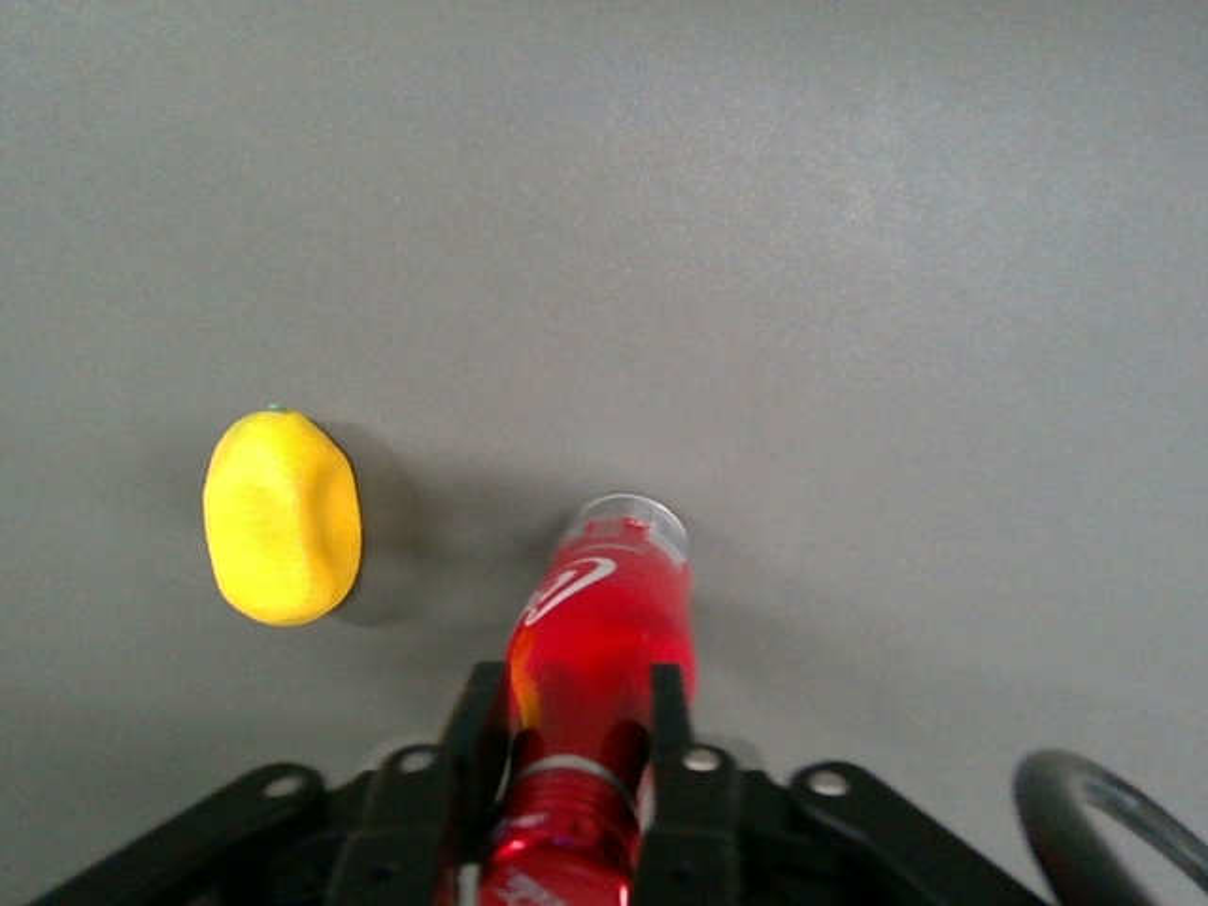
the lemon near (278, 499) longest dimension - 7.7 cm
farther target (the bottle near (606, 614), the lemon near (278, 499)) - the lemon
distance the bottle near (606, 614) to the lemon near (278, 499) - 13.7 cm
